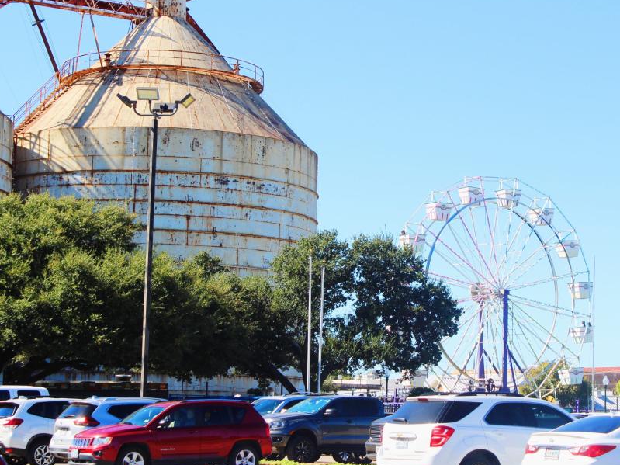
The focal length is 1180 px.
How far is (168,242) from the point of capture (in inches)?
2666

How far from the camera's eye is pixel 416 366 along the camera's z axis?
62.8m

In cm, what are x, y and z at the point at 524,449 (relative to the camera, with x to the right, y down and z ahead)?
(345, 349, 1902)

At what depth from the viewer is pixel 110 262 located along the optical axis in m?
45.9

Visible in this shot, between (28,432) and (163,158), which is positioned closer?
(28,432)

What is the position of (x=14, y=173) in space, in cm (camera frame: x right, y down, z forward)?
(-1768, -353, 7097)

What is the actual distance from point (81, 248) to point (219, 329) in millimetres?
6941

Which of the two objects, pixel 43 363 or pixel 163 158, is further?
pixel 163 158

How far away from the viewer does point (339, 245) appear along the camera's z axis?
63.6m

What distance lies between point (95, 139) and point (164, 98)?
4.66 meters

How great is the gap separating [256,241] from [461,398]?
51093mm

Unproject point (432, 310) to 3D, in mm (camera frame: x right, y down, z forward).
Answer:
(6624, 4234, 63950)

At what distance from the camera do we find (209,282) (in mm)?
53486

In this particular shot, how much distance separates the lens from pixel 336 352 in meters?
60.6

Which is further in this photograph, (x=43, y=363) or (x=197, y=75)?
(x=197, y=75)

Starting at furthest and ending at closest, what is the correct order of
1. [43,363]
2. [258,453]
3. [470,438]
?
[43,363]
[258,453]
[470,438]

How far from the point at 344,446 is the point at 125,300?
17648 millimetres

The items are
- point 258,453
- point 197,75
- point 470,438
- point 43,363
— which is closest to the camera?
point 470,438

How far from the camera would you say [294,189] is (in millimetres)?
72116

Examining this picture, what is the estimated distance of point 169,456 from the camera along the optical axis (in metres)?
24.2

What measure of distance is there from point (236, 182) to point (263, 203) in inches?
86.6

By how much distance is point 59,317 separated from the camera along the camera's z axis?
43.1 m

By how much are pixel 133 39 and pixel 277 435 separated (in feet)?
169
